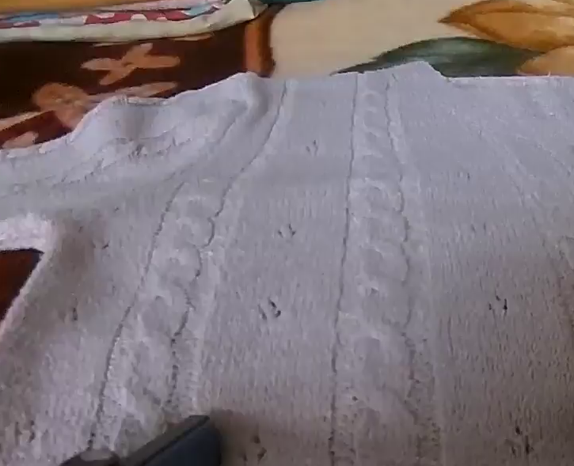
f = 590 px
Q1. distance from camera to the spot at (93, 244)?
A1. It's roughly 23.5 cm from the lens.

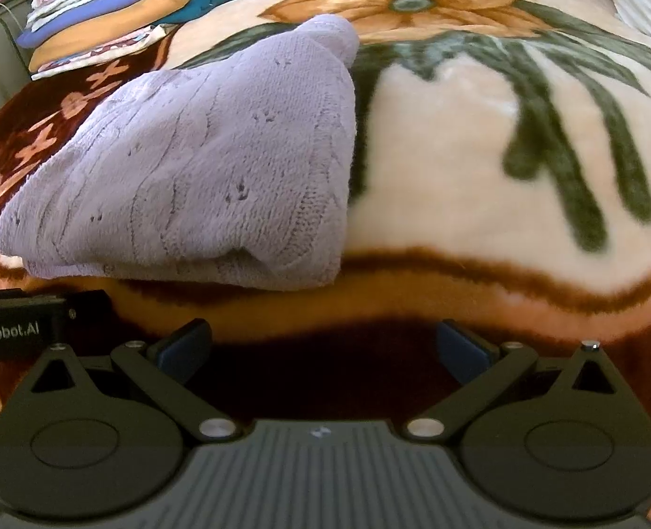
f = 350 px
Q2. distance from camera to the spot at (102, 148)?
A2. It's roughly 18.6 cm from the lens.

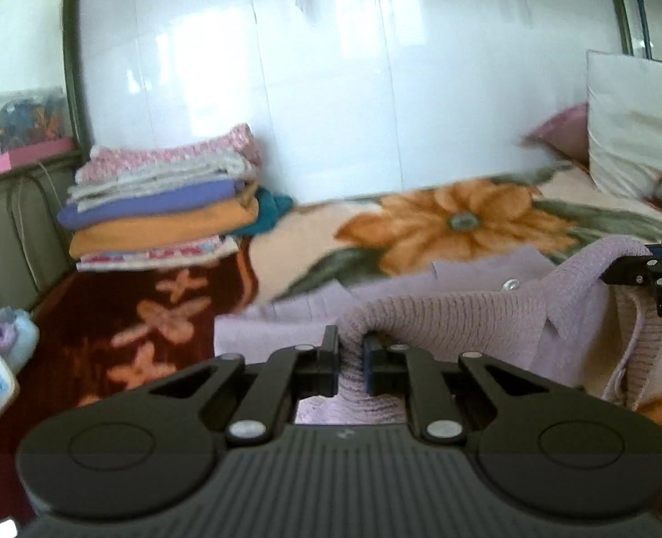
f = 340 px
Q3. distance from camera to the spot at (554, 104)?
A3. It's roughly 85.9 cm from the lens.

